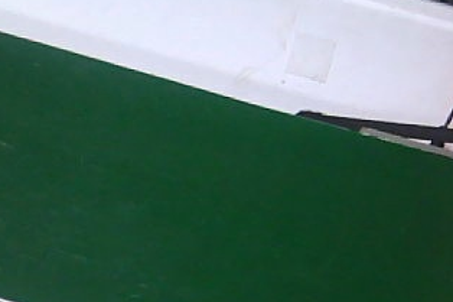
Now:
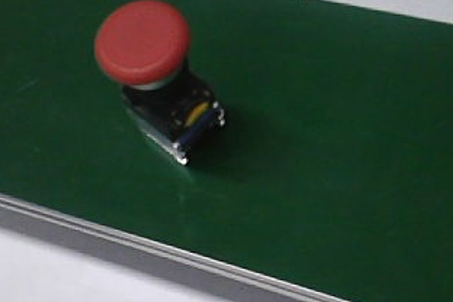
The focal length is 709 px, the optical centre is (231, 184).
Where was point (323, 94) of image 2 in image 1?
[158, 163]
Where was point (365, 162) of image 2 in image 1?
[192, 226]
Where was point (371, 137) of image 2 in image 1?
[198, 204]
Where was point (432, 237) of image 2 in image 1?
[247, 295]
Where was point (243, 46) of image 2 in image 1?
[85, 114]
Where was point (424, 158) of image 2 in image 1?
[244, 224]
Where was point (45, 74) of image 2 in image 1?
out of view
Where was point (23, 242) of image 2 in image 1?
out of view
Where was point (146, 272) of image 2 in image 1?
out of view
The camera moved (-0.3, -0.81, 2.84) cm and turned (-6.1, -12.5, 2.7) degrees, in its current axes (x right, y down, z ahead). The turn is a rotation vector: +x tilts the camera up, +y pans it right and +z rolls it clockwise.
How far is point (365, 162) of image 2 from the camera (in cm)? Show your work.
Same point in image 1: (192, 226)
Lens distortion: small
Corrected for the turn = (192, 226) rotated by (6.1, 12.5, -2.7) degrees = (348, 148)
Parallax in x = 348 - 365 = -17 px
Pixels from centre = 348 - 231 = 117 px
Depth = (focal length × move right - pixels from centre × move ahead) / parallax = (709 × (-0.3) - 117 × 2.84) / (-17) = (-212.7 - 332.28) / (-17) = -544.98 / (-17) = 32.1 cm
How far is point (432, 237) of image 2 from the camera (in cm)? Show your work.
Same point in image 1: (247, 295)
Lens distortion: small
Corrected for the turn = (247, 295) rotated by (6.1, 12.5, -2.7) degrees = (408, 216)
Parallax in x = 408 - 432 = -24 px
Pixels from centre = 408 - 231 = 177 px
Depth = (focal length × move right - pixels from centre × move ahead) / parallax = (709 × (-0.3) - 177 × 2.84) / (-24) = (-212.7 - 502.68) / (-24) = -715.38 / (-24) = 29.8 cm
